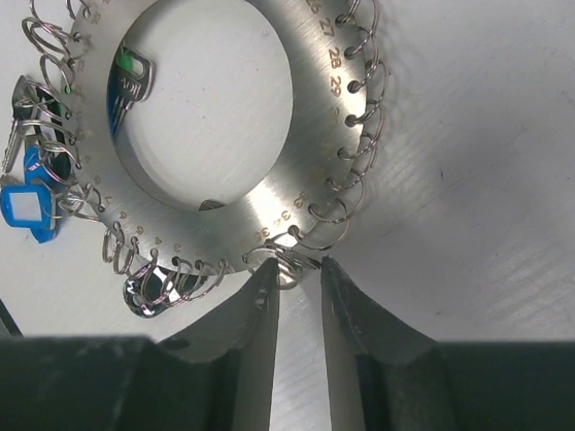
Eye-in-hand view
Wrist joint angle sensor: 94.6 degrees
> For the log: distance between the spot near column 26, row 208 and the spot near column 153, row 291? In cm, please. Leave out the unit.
8.6
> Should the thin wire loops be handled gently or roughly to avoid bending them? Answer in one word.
Gently
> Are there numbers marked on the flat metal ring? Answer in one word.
Yes
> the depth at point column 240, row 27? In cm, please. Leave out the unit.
16.0
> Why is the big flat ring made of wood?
It isn't wood; the big flat ring is shiny silver metal.
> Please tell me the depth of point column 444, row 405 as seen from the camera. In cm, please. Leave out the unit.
3.2
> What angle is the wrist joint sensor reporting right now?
The wrist joint sensor reports 94.6 degrees.
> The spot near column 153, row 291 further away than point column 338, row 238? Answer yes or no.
Yes.
